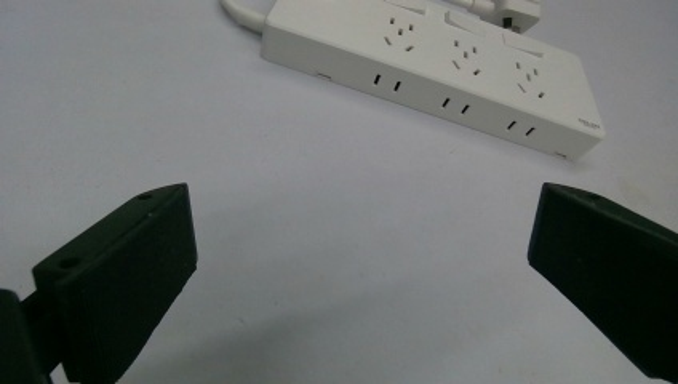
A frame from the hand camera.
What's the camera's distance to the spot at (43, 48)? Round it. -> approx. 18 cm
